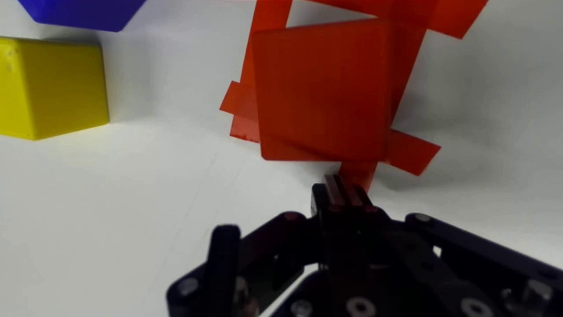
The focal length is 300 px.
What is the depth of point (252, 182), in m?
0.18
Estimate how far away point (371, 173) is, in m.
0.16
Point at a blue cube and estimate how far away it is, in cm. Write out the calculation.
Pixel: (85, 12)
Edges: (30, 16), (133, 16)
Size in the image = 133 - 30 = 103 px
Physical size ≈ 5.0 cm
Depth = focal length · physical size / size in the image = 300 · 5.0 / 103 = 14.6 cm
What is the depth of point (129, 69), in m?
0.18
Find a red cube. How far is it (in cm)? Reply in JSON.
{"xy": [324, 93], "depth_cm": 10.8}
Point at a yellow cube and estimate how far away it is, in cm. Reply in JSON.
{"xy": [66, 90], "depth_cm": 16.5}
